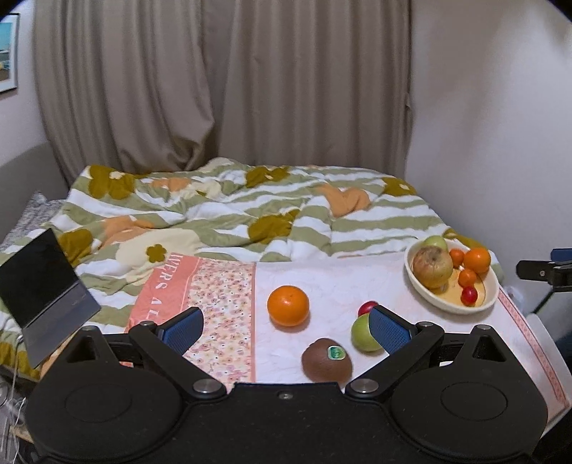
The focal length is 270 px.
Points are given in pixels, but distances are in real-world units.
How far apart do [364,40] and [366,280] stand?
54.69 inches

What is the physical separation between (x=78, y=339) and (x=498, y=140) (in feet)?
3.858

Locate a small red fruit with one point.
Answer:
(367, 307)

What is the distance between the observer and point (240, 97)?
122.4 centimetres

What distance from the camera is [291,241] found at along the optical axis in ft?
2.518

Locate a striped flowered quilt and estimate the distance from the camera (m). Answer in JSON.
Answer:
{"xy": [232, 211], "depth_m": 0.955}

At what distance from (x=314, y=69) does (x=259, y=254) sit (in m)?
1.044

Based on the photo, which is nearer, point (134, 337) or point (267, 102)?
point (134, 337)

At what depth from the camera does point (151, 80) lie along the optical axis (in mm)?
1025

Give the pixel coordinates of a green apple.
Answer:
(363, 334)

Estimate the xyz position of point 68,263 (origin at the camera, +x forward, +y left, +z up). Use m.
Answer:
(0.656, 0.711, -0.046)

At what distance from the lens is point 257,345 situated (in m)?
0.344

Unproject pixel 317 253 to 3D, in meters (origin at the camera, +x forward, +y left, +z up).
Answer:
(0.770, -0.090, -0.014)

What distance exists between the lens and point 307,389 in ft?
0.204

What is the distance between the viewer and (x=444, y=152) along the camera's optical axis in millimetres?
1065

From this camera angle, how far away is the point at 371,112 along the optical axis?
1.361m

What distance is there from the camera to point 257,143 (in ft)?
4.753

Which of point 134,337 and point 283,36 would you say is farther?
point 283,36

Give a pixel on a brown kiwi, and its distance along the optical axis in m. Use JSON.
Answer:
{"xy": [326, 361], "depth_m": 0.284}

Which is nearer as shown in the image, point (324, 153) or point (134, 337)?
point (134, 337)

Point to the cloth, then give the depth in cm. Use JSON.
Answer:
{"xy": [322, 275], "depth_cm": 45.6}

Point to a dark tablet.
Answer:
[43,296]

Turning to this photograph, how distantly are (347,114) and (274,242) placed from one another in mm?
1005
